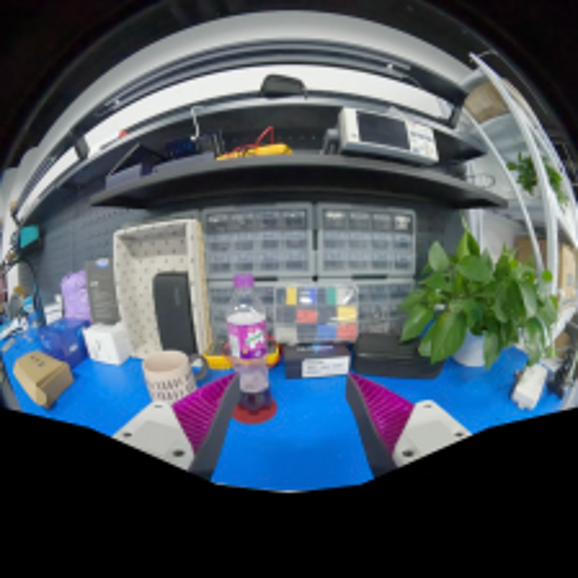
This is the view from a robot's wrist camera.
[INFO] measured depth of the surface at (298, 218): 52 cm.
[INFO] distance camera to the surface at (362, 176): 44 cm.
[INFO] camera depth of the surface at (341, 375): 46 cm.
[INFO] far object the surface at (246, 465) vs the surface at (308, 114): The surface at (308, 114).
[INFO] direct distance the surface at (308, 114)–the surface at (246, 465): 76 cm.
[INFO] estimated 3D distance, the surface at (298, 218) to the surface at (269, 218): 7 cm.
